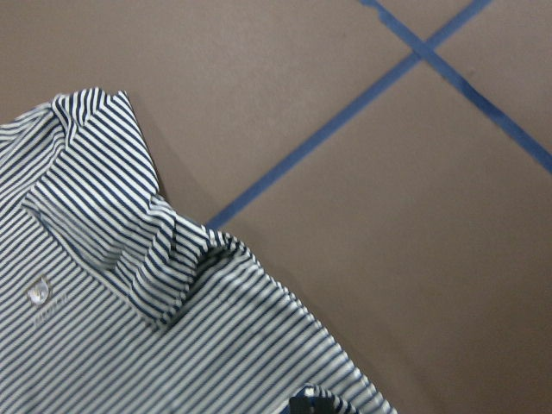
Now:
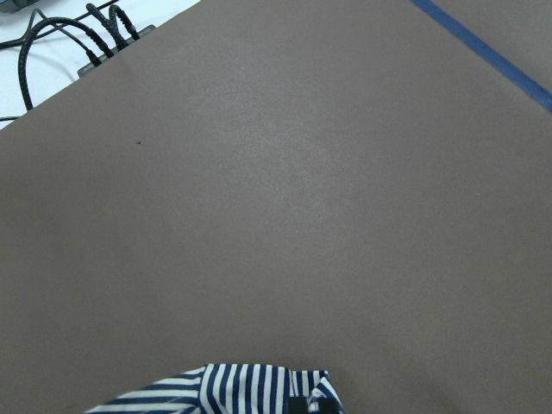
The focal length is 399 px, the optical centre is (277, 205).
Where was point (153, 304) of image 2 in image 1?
[36, 76]
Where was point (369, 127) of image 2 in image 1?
out of view
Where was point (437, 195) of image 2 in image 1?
out of view
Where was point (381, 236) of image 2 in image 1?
[169, 22]
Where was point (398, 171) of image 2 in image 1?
out of view
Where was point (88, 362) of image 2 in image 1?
out of view
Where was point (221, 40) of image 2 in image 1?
out of view
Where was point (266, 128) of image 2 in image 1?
out of view
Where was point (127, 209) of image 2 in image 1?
[21, 26]
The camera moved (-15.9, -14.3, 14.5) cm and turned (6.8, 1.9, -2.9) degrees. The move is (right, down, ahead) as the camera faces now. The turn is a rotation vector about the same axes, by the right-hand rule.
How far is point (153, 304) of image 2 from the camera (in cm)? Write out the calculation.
In image 1: (36, 76)
Lens distortion: small
With the camera's turn undone = (36, 76) rotated by (-6.8, -1.9, 2.9) degrees = (31, 112)
Disparity in y = 112 - 304 = -192 px
Pixels from centre = 112 - 205 = -93 px
Depth = (focal length * move down - pixels from centre * move ahead) / disparity = (399 * (-14.3) - (-93) * 14.5) / (-192) = (-5705.7 - (-1348.5)) / (-192) = -4357.2 / (-192) = 22.7 cm
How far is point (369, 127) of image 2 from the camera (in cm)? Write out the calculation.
In image 1: out of view, so can't triangulate
Depth by eye ~ 25.1 cm
